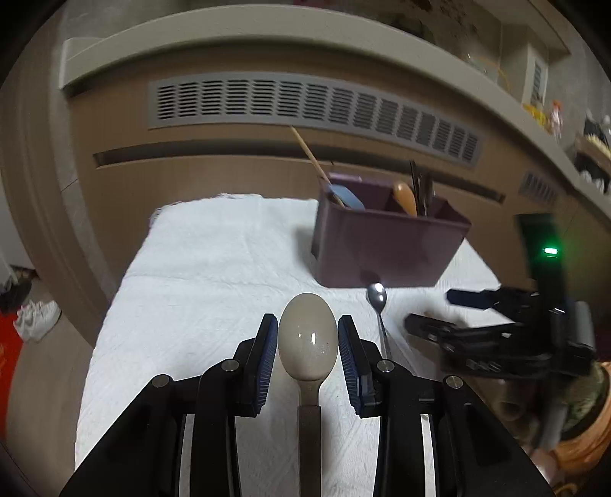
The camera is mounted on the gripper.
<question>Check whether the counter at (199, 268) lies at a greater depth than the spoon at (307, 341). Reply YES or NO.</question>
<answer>YES</answer>
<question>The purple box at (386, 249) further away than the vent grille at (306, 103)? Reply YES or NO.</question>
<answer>NO</answer>
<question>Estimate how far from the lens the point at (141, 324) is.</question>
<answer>approx. 18.8 cm</answer>
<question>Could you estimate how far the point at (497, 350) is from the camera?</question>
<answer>approx. 11.1 cm</answer>
